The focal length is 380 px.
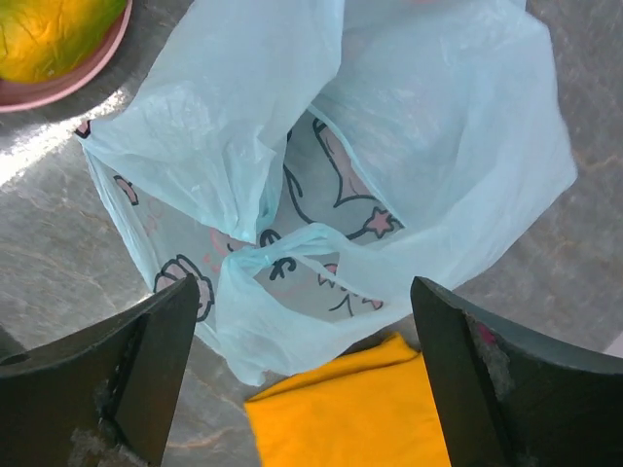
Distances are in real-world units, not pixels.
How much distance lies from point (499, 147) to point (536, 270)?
0.237 metres

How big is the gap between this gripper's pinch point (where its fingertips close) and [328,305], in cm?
18.9

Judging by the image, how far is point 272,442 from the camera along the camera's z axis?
0.363m

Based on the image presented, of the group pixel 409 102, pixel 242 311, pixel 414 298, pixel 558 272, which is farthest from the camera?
pixel 558 272

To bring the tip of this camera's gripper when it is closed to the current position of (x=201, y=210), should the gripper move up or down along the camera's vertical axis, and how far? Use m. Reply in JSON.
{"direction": "up", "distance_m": 0.036}

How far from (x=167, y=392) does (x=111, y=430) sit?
0.033m

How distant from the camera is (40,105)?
0.267m

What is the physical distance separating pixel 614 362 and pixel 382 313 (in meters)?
0.152

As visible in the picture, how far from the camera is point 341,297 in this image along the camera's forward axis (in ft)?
1.105

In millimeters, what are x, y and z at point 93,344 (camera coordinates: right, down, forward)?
(-48, 25, 84)

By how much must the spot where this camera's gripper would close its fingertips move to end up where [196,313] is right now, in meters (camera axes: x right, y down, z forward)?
(-0.043, 0.010, 0.000)

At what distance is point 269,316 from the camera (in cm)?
21.3

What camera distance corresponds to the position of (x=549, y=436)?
0.218 feet

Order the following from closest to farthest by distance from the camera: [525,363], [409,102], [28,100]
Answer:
[525,363]
[28,100]
[409,102]

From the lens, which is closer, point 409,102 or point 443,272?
point 443,272

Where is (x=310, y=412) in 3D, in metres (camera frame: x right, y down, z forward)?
(0.000, 0.172, 0.367)

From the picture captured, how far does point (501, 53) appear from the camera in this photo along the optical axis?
317mm

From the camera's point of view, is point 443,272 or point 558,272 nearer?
point 443,272

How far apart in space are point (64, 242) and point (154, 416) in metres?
0.255

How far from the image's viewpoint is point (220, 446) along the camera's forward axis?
0.361m

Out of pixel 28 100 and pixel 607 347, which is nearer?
pixel 28 100

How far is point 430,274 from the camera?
0.731 feet

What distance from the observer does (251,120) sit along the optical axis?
0.207 m

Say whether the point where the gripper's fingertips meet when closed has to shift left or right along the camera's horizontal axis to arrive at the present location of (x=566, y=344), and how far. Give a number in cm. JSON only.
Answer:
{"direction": "right", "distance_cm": 6.0}

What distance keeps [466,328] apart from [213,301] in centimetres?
19.4

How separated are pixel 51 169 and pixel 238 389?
0.814 ft

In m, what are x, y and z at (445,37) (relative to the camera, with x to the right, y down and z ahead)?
(0.118, -0.172, 0.329)
